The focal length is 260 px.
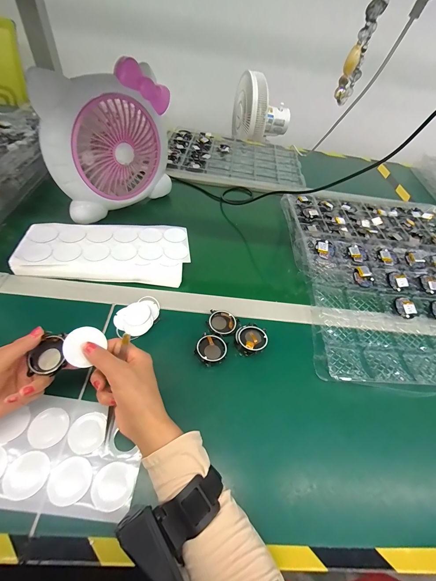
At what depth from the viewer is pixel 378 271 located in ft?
1.692

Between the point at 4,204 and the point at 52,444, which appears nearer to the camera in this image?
the point at 52,444

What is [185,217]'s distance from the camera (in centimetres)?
69.5

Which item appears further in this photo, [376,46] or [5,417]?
[376,46]

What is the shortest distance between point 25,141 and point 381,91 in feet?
4.435

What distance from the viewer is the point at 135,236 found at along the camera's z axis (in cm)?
49.6

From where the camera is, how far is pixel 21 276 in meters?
0.435

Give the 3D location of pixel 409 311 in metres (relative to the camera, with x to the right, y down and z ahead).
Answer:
(0.350, 0.039, 0.475)

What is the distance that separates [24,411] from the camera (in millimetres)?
314

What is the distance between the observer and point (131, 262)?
17.73 inches

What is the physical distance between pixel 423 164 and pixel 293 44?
760 millimetres

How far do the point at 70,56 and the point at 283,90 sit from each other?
1.009 meters

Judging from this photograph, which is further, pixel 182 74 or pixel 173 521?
pixel 182 74

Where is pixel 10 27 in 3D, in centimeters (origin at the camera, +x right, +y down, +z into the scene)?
(-85.8, -108.8, 107.9)

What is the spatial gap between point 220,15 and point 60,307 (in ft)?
3.841

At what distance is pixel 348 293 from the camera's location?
487 mm

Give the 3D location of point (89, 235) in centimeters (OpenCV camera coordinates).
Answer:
(-23.6, -10.1, 47.8)

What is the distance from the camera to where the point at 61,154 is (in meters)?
0.447

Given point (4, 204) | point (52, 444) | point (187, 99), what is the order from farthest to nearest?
1. point (187, 99)
2. point (4, 204)
3. point (52, 444)

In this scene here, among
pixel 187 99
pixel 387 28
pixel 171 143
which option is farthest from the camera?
pixel 187 99

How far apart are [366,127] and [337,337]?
125.3cm

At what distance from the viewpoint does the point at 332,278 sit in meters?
0.496

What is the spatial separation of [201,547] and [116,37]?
1.147 m
